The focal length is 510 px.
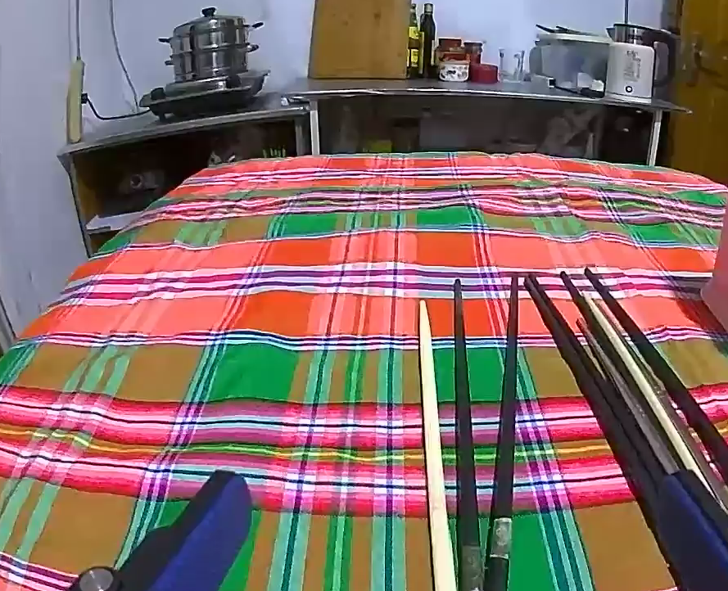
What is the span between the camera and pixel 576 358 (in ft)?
0.805

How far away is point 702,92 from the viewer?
125.5 centimetres

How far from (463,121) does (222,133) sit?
0.773 metres

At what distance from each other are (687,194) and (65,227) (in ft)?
4.775

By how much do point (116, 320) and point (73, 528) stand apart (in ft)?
0.537

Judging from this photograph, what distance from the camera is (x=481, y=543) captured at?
0.158 metres

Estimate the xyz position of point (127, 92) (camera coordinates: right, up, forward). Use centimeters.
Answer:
(-84.6, 70.3, 152.3)

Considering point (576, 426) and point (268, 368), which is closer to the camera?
point (576, 426)

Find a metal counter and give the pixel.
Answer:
(483, 96)

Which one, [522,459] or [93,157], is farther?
[93,157]

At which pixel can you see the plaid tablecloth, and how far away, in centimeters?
(262,341), 27.5 centimeters

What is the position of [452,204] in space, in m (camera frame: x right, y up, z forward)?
(0.075, 0.080, 0.429)

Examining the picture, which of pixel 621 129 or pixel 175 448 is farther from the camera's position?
pixel 621 129

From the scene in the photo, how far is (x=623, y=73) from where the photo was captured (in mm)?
1189

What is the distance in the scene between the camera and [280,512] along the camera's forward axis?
17.8 cm

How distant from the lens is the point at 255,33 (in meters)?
1.521

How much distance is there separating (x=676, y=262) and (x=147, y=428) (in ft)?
1.243

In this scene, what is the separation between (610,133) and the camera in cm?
153.1

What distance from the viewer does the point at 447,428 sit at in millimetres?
213
